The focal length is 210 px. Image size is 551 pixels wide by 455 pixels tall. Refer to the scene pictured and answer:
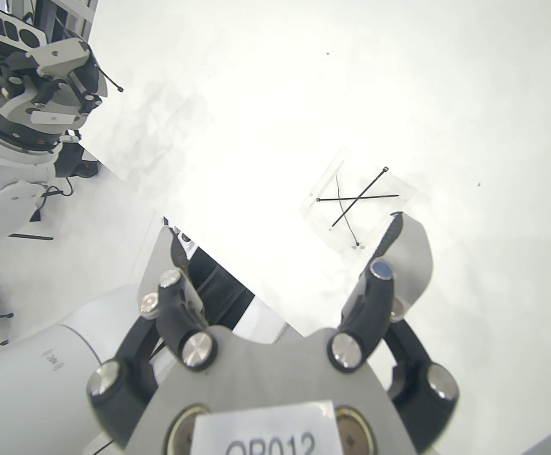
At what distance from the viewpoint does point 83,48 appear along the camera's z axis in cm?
19.9

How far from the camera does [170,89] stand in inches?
14.35

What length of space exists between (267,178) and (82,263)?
259.8 cm

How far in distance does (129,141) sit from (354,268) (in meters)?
0.508

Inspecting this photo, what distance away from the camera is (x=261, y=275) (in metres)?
0.316

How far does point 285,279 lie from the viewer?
11.87 inches

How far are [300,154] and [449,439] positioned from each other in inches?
15.68

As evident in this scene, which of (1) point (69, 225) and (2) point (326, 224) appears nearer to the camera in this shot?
(2) point (326, 224)

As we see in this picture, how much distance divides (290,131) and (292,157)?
0.038 metres

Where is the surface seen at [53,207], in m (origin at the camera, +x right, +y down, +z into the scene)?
(-2.359, -0.115, 2.002)

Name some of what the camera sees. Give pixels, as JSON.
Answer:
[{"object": "clear sheet", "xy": [320, 181]}]

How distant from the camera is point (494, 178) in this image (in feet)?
0.684

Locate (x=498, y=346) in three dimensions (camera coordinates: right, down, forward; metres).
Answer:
(0.243, 0.140, 0.212)

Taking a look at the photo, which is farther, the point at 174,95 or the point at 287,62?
the point at 174,95

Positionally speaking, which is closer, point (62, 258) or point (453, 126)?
point (453, 126)

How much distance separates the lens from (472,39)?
0.677 feet

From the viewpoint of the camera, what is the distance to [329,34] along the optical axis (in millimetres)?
258

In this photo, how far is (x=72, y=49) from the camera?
7.70 inches
